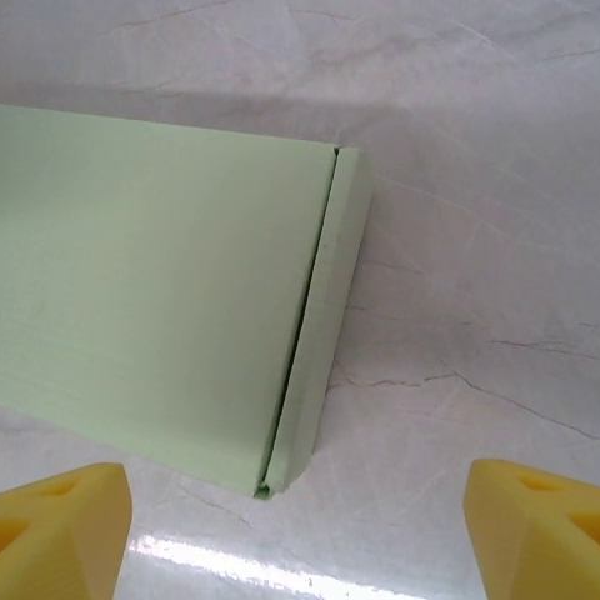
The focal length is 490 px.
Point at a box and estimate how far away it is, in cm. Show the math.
Location: (136, 281)
Edges: (105, 441), (170, 126)
Span in pixels = √((170 - 105)² + (441 - 126)²) = 322 px
Actual span ≈ 9.9 cm
Distance from the camera = focal length × actual span / span in pixels = 490 × 9.9 / 322 = 15.1 cm
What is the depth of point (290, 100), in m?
0.190
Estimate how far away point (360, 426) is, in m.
0.172
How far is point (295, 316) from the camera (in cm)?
13.7
